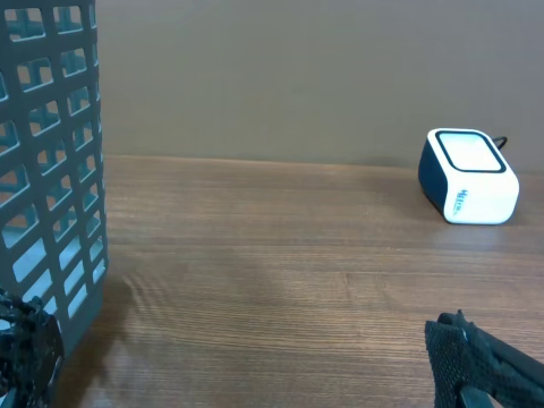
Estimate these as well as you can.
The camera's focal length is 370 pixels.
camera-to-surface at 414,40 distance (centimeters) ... 54.5
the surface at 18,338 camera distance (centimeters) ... 7.5
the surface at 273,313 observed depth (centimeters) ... 33.5
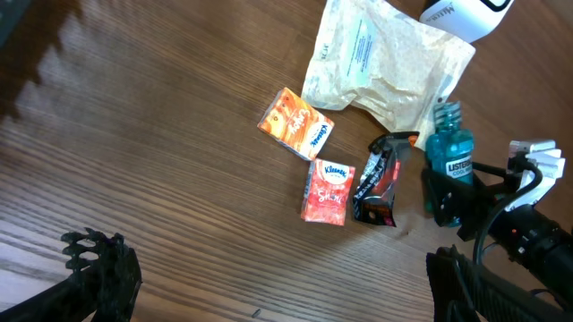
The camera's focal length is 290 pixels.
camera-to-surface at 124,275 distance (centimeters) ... 8.7
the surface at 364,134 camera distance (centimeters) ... 38.8
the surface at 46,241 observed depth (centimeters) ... 27.6
